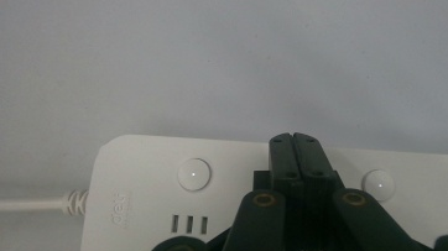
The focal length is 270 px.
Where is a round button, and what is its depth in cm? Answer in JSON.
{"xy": [193, 170], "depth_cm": 12.0}
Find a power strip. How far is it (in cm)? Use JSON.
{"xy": [172, 183], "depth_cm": 12.0}
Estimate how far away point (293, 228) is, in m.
0.075
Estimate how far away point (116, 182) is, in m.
0.120
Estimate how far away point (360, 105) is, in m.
0.162
